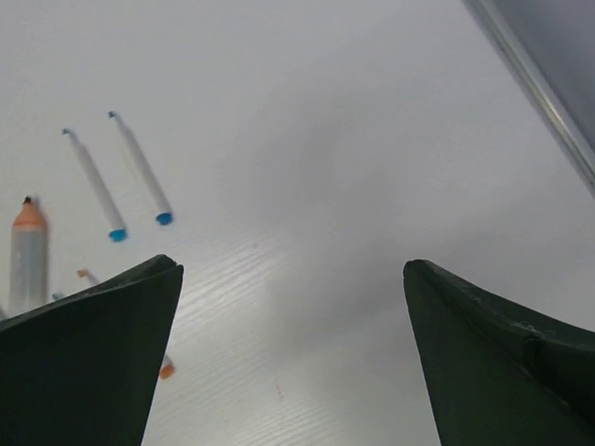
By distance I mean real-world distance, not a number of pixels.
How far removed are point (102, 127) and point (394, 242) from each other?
0.879 feet

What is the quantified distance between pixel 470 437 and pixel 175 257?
0.884 ft

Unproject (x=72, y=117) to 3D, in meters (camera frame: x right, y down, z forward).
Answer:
(-0.199, -0.094, 0.345)

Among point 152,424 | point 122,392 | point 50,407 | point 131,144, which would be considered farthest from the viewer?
point 131,144

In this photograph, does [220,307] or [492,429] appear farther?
[220,307]

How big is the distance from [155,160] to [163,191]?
0.029 m

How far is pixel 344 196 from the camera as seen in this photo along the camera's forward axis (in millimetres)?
328

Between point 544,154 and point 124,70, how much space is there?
0.373 m

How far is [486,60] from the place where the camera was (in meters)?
0.344

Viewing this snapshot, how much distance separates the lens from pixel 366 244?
0.321 m

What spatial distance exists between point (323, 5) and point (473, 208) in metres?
0.225

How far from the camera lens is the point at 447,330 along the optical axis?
0.358 feet

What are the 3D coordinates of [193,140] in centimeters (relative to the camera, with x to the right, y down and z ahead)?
(-9.0, -7.1, 33.9)

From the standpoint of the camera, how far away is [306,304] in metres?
0.315

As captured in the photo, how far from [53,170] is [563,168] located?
0.435 metres

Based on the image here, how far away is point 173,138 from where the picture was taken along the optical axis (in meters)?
0.339

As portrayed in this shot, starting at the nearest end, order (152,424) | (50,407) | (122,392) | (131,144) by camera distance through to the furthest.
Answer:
(50,407) → (122,392) → (152,424) → (131,144)

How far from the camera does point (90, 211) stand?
1.087ft

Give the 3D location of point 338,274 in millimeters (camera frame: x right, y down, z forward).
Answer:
(33, 41, 318)

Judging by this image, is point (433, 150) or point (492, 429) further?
point (433, 150)

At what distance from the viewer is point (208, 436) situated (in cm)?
30.1

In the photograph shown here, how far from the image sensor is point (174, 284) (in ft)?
0.480
